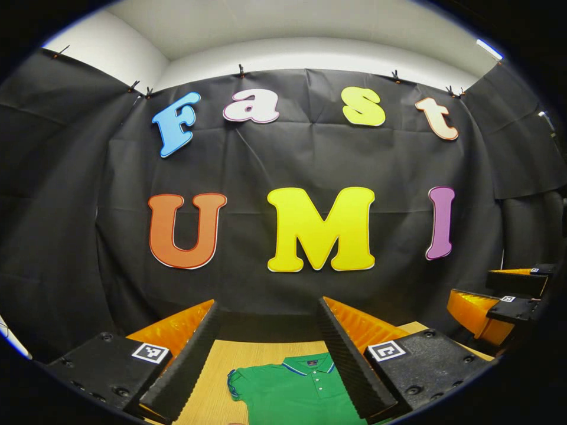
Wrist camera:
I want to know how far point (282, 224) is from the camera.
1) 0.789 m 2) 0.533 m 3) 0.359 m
2
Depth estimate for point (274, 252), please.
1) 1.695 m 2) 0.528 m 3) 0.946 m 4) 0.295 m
2
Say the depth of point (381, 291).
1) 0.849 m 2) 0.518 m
2
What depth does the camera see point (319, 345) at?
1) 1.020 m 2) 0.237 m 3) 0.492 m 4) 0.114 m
3
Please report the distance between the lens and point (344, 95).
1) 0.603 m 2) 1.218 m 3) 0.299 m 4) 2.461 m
1
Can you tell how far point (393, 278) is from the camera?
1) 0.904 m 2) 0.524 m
2
